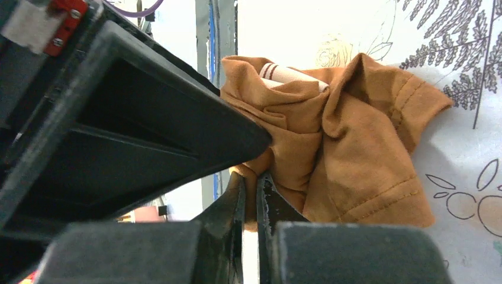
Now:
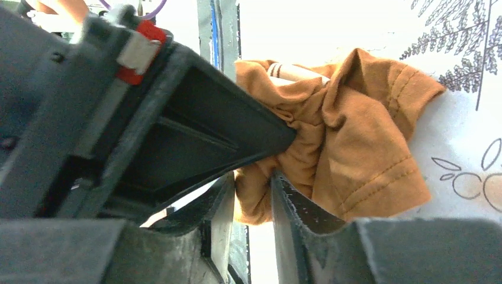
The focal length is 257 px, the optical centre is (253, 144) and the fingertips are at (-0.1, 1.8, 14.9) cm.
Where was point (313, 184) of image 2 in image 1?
[306, 193]
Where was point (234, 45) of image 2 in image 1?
[230, 47]
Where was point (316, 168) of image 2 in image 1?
[310, 177]
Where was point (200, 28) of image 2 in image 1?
[197, 27]
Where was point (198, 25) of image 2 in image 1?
[196, 24]
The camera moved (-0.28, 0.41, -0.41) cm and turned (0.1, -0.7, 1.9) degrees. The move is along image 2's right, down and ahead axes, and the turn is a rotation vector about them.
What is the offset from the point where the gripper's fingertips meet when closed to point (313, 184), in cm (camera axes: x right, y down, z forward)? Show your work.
Same point in image 1: (306, 193)
Lens distortion: small
Without the rotation = (306, 193) rotated by (-0.1, 0.7, -1.9) degrees = (311, 192)
Shift in y = 192 - 184 = 8 px, too small to triangulate
Depth by eye ≈ 13.2 cm
Right of the camera = (x - centre x) · depth / focal length = (313 - 253) · 13.2 / 257 = 3.1 cm
Down from the camera = (y - centre y) · depth / focal length = (184 - 144) · 13.2 / 257 = 2.1 cm
Offset = (right, down, depth) - fingertips = (3.1, 2.1, 13.2) - (-0.1, 1.8, 14.9) = (3.2, 0.3, -1.7) cm
Between the fingers? maybe
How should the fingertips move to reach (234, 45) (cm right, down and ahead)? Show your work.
Same point in image 1: (230, 47)
Lens distortion: small
Without the rotation = (230, 47) rotated by (-0.1, 0.7, -1.9) degrees = (230, 48)
Shift in x = 230 - 234 = -4 px, too small to triangulate
Depth by eye ≈ 25.2 cm
Right of the camera = (x - centre x) · depth / focal length = (234 - 253) · 25.2 / 257 = -1.9 cm
Down from the camera = (y - centre y) · depth / focal length = (45 - 144) · 25.2 / 257 = -9.7 cm
Offset = (right, down, depth) - fingertips = (-1.9, -9.7, 25.2) - (-0.1, 1.8, 14.9) = (-1.8, -11.5, 10.3) cm
Between the fingers? no
